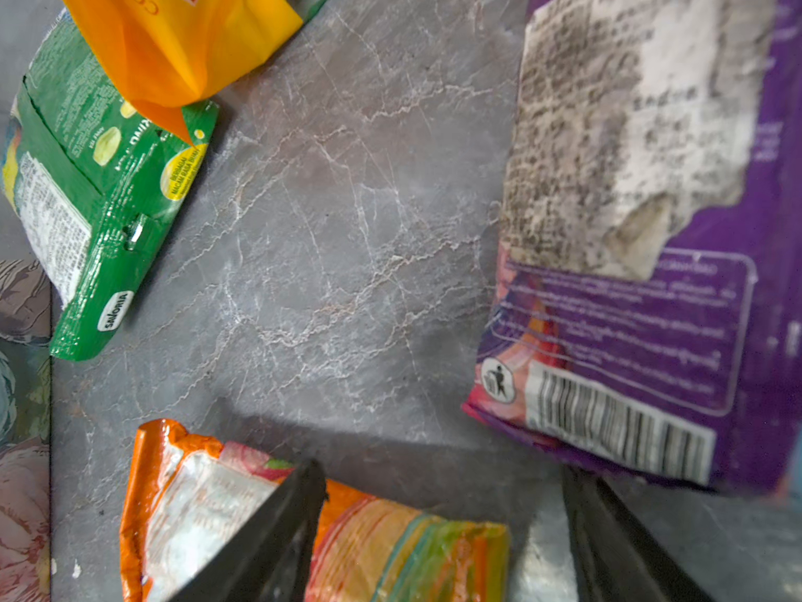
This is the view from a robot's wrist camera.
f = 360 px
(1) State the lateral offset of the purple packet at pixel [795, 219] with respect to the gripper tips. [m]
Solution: Right: 0.051 meters
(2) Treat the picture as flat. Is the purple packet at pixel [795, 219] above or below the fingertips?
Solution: Above
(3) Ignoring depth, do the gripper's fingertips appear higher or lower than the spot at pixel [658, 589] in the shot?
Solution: Higher
